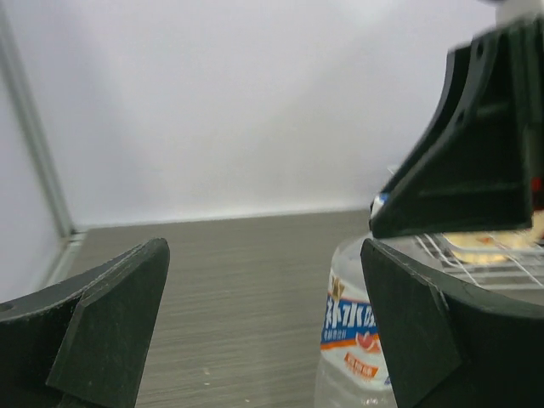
Input: Is the surface at (87, 61) less than 31cm out from the lens?
Output: No
Input: Find the depth of the surface at (36, 349). [cm] Tell me briefly.
Output: About 6.5cm.
Input: Depth estimate for the surface at (524, 389), please. [cm] Tell me briefly.
Output: Around 6.1cm.
Input: depth check: the surface at (348, 382) vs the surface at (301, 184), which is farther
Answer in a sentence.
Output: The more distant is the surface at (301, 184).
